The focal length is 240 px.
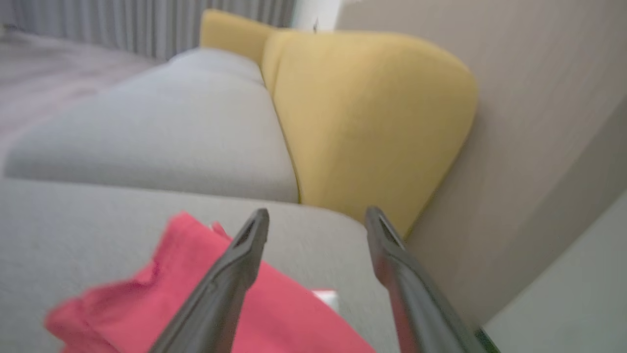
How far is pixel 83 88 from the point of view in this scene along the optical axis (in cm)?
150.0

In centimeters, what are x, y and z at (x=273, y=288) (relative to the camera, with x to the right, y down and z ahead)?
(-3.0, 6.8, 17.8)

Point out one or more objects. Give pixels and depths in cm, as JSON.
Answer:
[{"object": "red garment", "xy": [146, 303], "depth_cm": 15.0}]

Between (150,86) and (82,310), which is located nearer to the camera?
(82,310)

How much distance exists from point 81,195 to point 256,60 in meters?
2.46

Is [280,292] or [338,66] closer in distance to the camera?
[280,292]

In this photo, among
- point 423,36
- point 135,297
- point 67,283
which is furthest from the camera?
point 423,36

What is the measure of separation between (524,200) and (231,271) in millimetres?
549

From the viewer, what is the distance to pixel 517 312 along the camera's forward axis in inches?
23.68

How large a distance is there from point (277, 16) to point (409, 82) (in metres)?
3.28

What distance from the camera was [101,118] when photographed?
19.40 inches

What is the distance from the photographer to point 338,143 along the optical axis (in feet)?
1.59

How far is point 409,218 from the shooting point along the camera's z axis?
0.61m

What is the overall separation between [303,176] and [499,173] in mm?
415

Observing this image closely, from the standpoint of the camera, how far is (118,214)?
0.28 metres

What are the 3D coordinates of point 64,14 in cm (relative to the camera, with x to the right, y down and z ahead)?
(-273.3, -198.8, 242.2)

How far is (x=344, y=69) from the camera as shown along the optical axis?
1.570ft

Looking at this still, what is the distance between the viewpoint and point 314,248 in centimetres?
33.5
